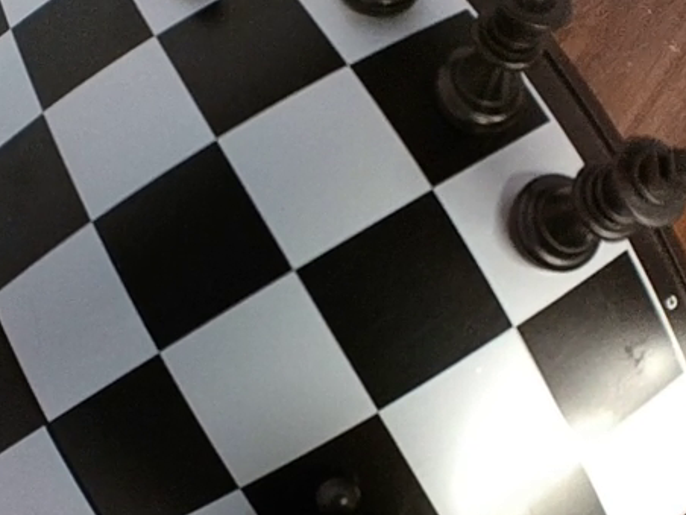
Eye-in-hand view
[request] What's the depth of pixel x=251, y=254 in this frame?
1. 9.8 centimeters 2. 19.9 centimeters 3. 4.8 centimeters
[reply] 1
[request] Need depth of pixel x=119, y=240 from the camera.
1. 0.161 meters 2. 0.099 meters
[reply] 2
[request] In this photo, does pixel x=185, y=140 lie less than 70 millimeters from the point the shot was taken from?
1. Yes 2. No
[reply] 2
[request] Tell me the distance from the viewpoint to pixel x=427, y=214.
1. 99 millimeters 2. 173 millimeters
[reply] 1
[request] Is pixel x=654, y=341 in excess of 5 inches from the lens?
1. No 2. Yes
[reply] 1
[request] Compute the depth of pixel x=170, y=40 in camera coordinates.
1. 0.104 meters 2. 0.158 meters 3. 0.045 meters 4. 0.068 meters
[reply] 1
